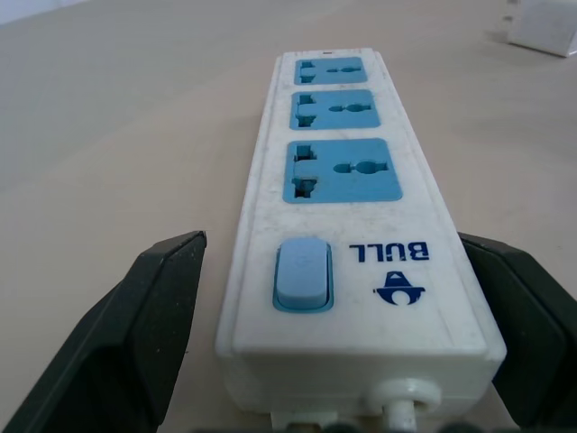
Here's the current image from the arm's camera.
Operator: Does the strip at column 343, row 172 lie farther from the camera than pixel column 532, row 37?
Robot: No
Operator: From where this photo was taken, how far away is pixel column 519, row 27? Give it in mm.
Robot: Approx. 255 millimeters
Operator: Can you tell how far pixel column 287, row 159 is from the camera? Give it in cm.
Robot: Approx. 11.5 centimeters
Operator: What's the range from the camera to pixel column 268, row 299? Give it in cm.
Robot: Approx. 7.3 centimeters
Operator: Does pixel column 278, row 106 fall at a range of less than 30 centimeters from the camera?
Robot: Yes
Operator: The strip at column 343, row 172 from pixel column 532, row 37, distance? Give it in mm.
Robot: Approx. 239 millimeters
